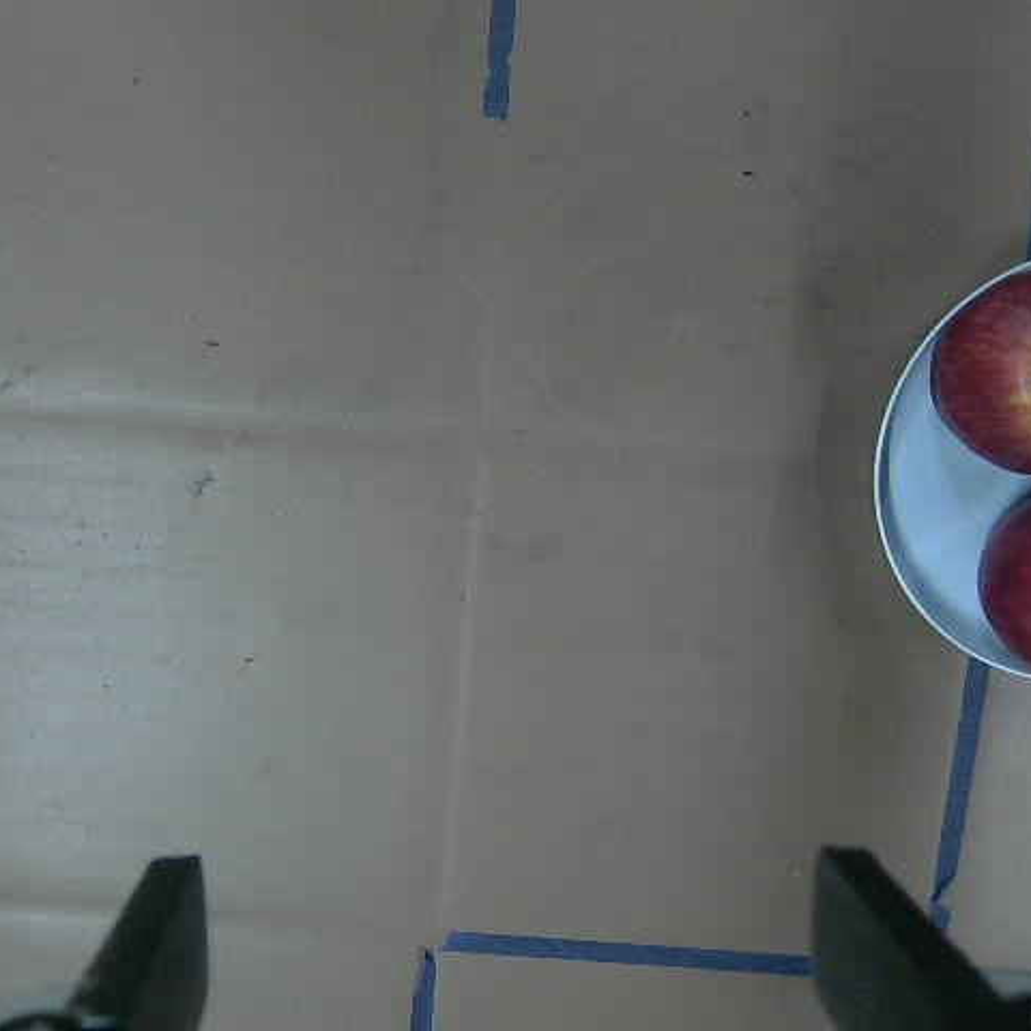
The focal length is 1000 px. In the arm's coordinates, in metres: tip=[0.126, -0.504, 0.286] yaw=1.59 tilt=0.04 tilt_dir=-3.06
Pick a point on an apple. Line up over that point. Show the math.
Apple: pixel (1023, 355)
Where the gripper would land: (464, 605)
Error right in the picture ≈ 0.203 m
Error up in the picture ≈ 0.099 m
Picture right, in the arm's axes = (cos(yaw), sin(yaw)) = (cos(1.59), sin(1.59)) = (-0.019, 1.000)
Picture up, in the arm's axes = (-sin(yaw), cos(yaw)) = (-1.000, -0.019)
Move = error right * picture right + error up * picture up = 0.203 * (-0.019, 1.000) + 0.099 * (-1.000, -0.019) = (-0.103, 0.201) m
New position = tip + move = (0.126, -0.504) + (-0.103, 0.201) = (0.023, -0.303) m
Distance to move = sqrt((-0.103)^2 + 0.201^2) = 0.226 m
Lined up already (within 0.02 m)? 0.226 >= 0.02, so no
